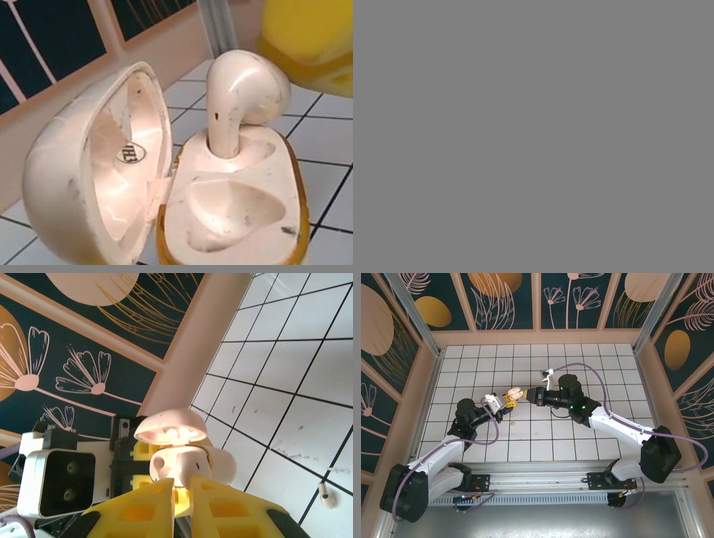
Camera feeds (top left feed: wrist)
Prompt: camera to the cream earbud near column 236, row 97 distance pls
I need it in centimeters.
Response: 8.8cm.

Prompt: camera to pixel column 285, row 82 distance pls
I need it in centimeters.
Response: 9.4cm.

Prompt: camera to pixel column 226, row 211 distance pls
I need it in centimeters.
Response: 7.4cm.

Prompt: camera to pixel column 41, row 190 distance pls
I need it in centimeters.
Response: 7.4cm.

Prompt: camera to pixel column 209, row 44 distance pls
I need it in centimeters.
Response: 93.7cm.

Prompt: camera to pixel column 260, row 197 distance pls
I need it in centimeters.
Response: 7.3cm.

